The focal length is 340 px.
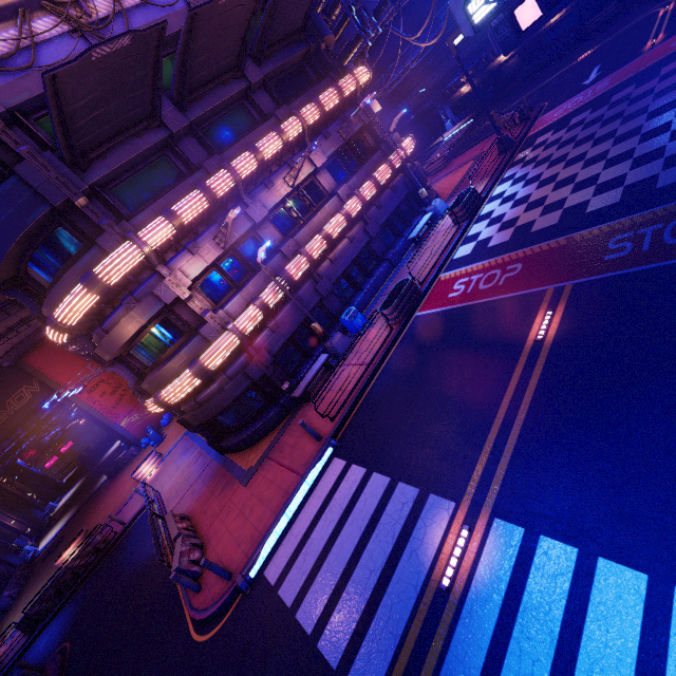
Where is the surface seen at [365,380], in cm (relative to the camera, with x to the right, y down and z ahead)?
(108, 166, 1309)

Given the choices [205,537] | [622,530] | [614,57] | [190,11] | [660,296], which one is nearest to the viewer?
[622,530]

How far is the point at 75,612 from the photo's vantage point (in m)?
16.6

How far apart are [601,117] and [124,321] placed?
23178 millimetres

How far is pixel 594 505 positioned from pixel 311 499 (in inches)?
295

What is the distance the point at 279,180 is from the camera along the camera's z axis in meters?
16.5

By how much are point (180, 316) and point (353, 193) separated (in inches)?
424

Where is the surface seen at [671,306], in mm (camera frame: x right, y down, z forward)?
(7017, -656, 7117)

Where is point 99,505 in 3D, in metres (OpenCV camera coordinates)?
(-19.70, 13.85, 27.95)

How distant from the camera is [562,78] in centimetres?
2580

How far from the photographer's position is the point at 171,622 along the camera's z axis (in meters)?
10.9

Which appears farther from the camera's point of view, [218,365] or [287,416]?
[287,416]

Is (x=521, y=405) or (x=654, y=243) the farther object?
(x=654, y=243)

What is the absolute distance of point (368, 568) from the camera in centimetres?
755

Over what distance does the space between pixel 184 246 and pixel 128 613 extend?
1459 centimetres

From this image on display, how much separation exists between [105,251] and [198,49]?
8.27m

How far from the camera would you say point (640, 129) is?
12961 millimetres

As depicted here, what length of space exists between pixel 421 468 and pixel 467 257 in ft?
33.8

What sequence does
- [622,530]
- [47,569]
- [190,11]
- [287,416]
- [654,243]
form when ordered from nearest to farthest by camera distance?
[622,530], [654,243], [190,11], [287,416], [47,569]

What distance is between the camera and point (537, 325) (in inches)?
367

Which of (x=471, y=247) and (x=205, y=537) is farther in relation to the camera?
(x=471, y=247)

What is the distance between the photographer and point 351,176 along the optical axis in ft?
63.5

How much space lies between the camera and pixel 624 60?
63.8 ft
